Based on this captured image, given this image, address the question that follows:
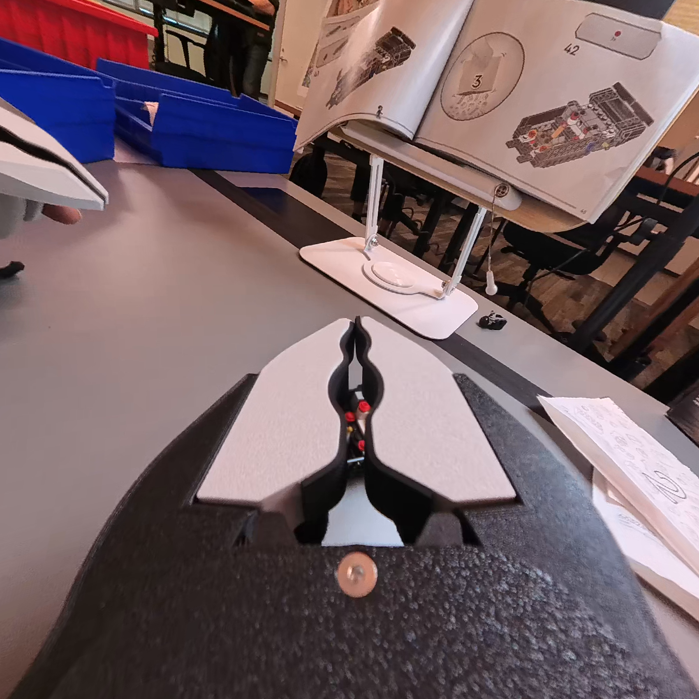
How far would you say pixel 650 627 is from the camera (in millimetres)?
47

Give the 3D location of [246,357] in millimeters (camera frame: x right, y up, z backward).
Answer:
(-83, -5, -269)

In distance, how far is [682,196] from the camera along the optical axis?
1107 mm

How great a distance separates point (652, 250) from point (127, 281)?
1.906ft

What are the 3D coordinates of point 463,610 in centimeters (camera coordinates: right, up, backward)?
(1.6, -3.6, -4.6)

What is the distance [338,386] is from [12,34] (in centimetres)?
85.2

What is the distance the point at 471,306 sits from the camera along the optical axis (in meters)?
0.458

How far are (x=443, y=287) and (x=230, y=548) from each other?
422 millimetres

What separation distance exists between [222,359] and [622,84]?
1.176 feet

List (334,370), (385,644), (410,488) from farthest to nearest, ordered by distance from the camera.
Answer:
(334,370)
(410,488)
(385,644)

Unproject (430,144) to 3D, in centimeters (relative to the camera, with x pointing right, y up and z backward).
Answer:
(7.5, 19.2, -30.1)

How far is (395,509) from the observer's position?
0.073 meters

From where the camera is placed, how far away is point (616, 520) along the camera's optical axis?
236 millimetres

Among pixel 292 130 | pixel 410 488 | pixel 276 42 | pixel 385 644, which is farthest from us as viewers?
pixel 276 42

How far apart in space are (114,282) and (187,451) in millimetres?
289

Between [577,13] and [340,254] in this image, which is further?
[340,254]

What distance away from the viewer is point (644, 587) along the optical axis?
211 mm

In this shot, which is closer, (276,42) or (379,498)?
(379,498)

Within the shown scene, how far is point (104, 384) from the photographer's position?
0.216 m

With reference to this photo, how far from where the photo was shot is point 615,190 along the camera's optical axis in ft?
0.803

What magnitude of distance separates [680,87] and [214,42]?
3.997 meters

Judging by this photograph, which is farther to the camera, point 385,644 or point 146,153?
point 146,153

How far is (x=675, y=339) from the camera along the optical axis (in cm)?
276.9
